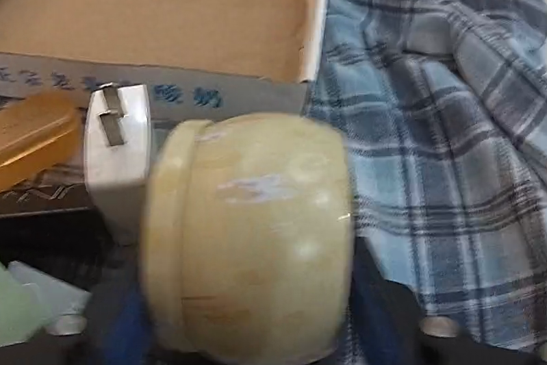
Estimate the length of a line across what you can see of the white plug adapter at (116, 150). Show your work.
Real span ≈ 5.5 cm
Edge pixels: (115, 236), (118, 87)
Apparent span = √((118 - 115)² + (236 - 87)²) = 149 px
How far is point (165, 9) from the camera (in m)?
0.262
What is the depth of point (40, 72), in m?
0.187
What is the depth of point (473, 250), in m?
0.165
